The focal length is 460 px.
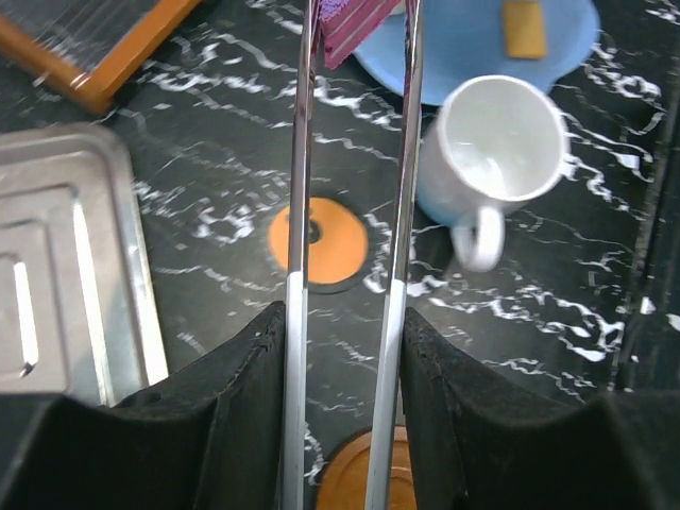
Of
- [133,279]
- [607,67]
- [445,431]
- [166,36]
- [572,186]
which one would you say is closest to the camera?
[445,431]

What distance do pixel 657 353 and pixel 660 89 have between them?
0.247m

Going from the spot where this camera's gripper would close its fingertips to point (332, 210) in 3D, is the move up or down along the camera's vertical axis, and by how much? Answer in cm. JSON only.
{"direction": "up", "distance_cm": 5.4}

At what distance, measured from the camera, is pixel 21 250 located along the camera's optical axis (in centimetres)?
33.2

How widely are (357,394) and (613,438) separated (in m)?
0.315

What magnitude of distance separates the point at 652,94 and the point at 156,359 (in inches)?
19.15

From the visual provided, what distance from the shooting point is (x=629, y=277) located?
378mm

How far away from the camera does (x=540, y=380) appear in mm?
351

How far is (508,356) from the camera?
35.3 centimetres

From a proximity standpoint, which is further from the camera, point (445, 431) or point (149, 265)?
point (149, 265)

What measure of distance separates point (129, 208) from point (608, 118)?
414 mm

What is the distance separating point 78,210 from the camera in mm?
342

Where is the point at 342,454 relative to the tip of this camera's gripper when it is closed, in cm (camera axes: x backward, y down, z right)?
(-16.7, 11.9, 0.1)

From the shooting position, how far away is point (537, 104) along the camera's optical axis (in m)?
0.307

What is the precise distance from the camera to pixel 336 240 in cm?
35.6

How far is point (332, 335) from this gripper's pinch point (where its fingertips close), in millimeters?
198

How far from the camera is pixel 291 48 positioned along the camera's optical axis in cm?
39.0

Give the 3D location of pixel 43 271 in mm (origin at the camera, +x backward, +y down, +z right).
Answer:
(-330, 12, -212)

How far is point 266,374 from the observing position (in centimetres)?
10.0

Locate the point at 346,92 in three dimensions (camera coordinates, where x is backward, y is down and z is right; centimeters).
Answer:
(-38.7, -13.6, 0.6)

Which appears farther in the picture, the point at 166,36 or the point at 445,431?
the point at 166,36

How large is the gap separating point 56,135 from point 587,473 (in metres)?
0.398

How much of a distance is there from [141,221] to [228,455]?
31.0 cm

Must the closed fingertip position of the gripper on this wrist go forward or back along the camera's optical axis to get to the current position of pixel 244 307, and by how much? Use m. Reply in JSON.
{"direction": "forward", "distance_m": 0.191}

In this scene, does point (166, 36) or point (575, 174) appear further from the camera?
point (575, 174)

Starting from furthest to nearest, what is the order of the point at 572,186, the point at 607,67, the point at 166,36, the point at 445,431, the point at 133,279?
the point at 607,67
the point at 572,186
the point at 166,36
the point at 133,279
the point at 445,431

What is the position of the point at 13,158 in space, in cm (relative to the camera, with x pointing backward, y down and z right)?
(-34.2, -7.1, -24.1)
